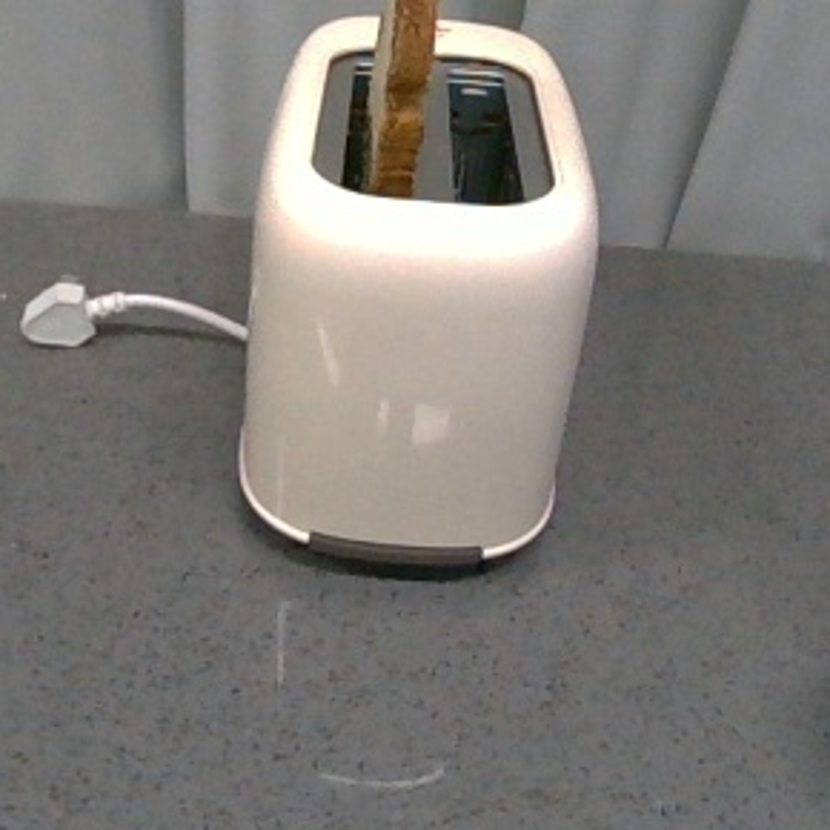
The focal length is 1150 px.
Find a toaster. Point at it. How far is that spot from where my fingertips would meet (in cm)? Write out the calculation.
Where the fingertips would meet: at (447, 536), depth ≈ 10.2 cm
Toaster: at (422, 313), depth ≈ 40.5 cm
Forward = object depth - fingertip depth = 40.5 - 10.2 = 30.3 cm
Right of the fingertips ≈ 2.2 cm
Down from the fingertips ≈ -2.4 cm
Straight-line distance = sqrt(forward^2 + right^2 + down^2) = sqrt(30.3^2 + 2.2^2 + (-2.4)^2) = 30.5 cm
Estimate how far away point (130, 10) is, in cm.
67.5
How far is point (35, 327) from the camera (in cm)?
59.7
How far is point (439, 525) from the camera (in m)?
0.456
